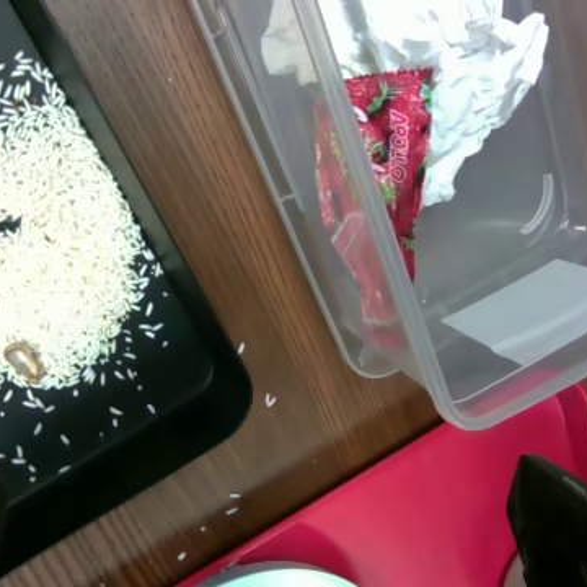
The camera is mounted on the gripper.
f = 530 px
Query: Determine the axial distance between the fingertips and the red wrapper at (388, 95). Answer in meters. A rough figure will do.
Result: Approximately 0.20 m.
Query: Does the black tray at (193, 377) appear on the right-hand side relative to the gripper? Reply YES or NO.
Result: NO
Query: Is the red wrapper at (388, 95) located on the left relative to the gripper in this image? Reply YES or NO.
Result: NO
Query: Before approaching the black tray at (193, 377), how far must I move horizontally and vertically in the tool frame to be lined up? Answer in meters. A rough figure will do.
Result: Move 0.03 m left and 0.09 m down.
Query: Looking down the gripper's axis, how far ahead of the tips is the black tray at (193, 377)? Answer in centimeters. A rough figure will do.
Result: The black tray at (193, 377) is 16 cm ahead.
